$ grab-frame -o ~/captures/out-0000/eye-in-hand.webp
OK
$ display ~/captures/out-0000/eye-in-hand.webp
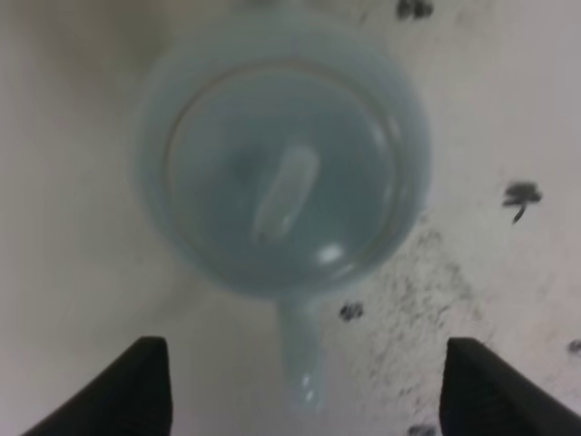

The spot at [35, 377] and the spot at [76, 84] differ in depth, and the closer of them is the spot at [76, 84].
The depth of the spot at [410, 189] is nineteen centimetres.
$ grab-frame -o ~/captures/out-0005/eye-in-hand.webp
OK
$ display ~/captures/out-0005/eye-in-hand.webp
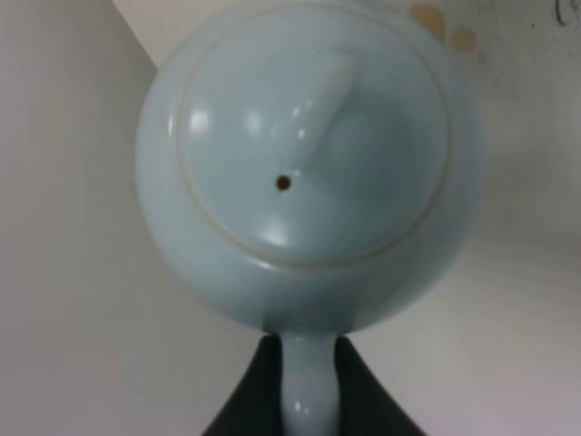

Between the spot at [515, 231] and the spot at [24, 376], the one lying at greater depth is the spot at [24, 376].
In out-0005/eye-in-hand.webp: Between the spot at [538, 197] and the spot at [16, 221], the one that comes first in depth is the spot at [538, 197].
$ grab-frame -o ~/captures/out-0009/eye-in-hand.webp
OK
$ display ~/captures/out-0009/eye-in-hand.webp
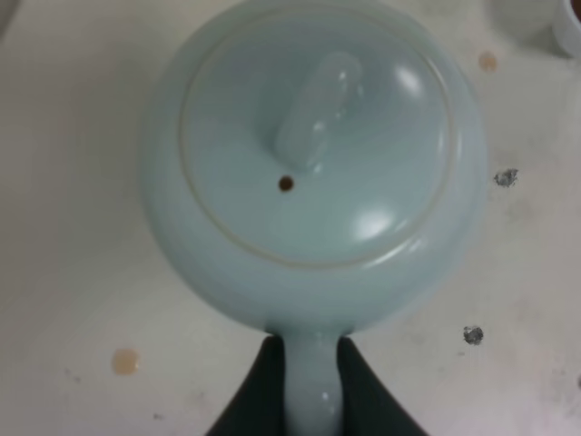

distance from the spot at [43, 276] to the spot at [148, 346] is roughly six centimetres
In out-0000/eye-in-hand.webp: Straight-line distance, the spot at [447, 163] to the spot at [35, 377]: seventeen centimetres.
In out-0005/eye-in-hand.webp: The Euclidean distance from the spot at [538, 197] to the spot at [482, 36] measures five centimetres.
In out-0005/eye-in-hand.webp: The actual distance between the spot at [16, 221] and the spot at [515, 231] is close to twenty-six centimetres.
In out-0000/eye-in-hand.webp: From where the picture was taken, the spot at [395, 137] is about eighteen centimetres away.
